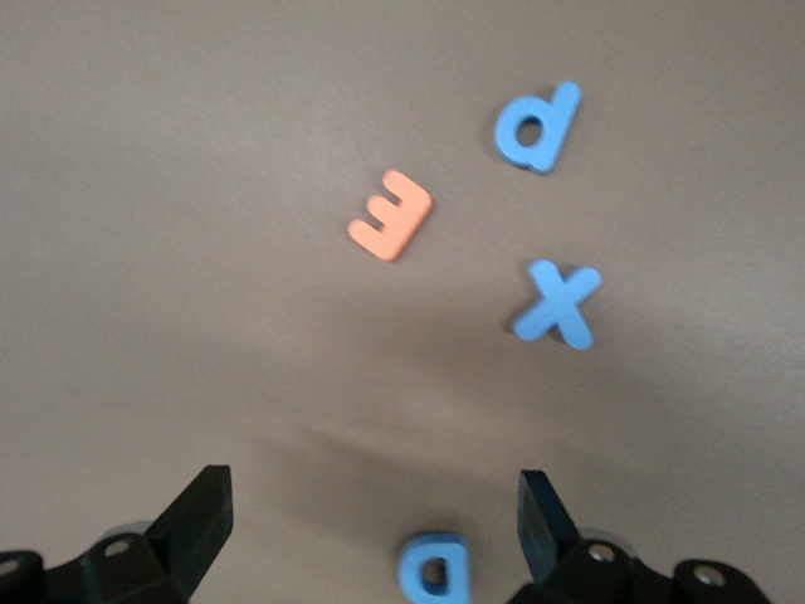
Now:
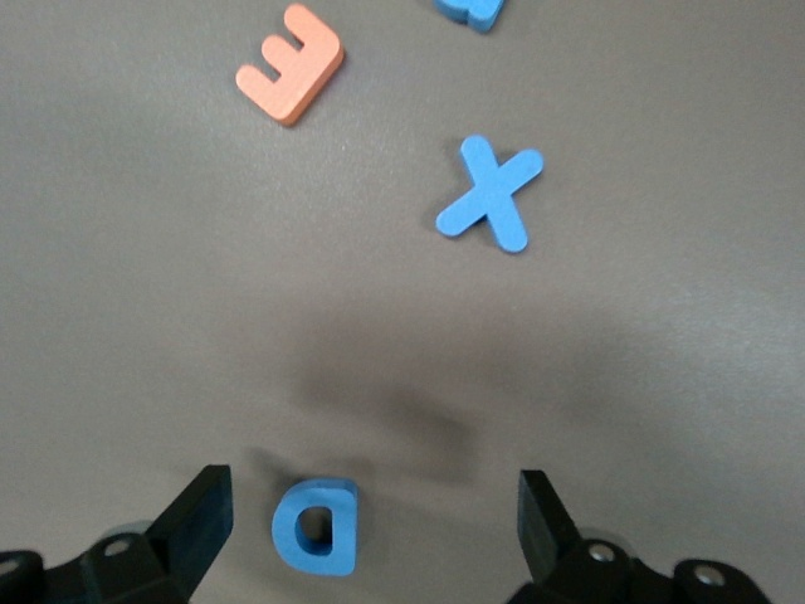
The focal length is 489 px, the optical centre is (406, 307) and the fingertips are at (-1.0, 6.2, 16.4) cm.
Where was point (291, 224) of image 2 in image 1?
[395, 335]
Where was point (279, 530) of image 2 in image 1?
[406, 577]
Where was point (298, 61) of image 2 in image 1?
[397, 213]
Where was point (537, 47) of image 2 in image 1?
[588, 185]
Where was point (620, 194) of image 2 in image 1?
[669, 299]
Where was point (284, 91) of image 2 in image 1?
[388, 237]
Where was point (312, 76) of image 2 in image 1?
[409, 223]
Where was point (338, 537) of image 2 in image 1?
[454, 582]
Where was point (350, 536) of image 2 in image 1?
[464, 580]
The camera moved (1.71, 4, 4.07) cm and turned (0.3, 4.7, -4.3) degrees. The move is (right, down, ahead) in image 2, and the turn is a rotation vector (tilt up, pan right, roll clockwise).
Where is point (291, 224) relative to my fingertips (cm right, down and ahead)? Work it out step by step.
Match in image 1: (395, 335)
Lens distortion: small
Without the rotation = (395, 335) rotated by (-0.3, -4.7, 4.3) degrees = (353, 335)
Disparity in y = 335 - 224 = 111 px
Pixels from centre = 335 - 307 = 28 px
Depth = (focal length * move down - pixels from centre * move ahead) / disparity = (489 * 4 - 28 * 4.07) / 111 = (1956 - 113.96) / 111 = 1842.04 / 111 = 16.6 cm
Right of the camera = (x - centre x) * depth / focal length = (291 - 406) * 16.6 / 489 = -3.9 cm
Down from the camera = (y - centre y) * depth / focal length = (224 - 307) * 16.6 / 489 = -2.8 cm
Offset = (right, down, depth) - fingertips = (-3.9, -2.8, 16.6) - (-1.0, 6.2, 16.4) = (-2.9, -9.0, 0.2) cm
If I closed now, would that point be between the fingertips? no
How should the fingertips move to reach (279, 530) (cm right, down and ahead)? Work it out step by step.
Match in image 1: (406, 577)
Lens distortion: small
Without the rotation = (406, 577) rotated by (-0.3, -4.7, 4.3) degrees = (345, 579)
Disparity in x = 345 - 279 = 66 px
Pixels from centre = 345 - 406 = -61 px
Depth = (focal length * move right - pixels from centre * move ahead) / disparity = (489 * 1.71 - (-61) * 4.07) / 66 = (836.19 - (-248.27)) / 66 = 1084.46 / 66 = 16.4 cm
Right of the camera = (x - centre x) * depth / focal length = (279 - 406) * 16.4 / 489 = -4.3 cm
Down from the camera = (y - centre y) * depth / focal length = (530 - 307) * 16.4 / 489 = 7.5 cm
Offset = (right, down, depth) - fingertips = (-4.3, 7.5, 16.4) - (-1.0, 6.2, 16.4) = (-3.3, 1.3, 0.0) cm
If I closed now, would that point be between the fingertips? maybe
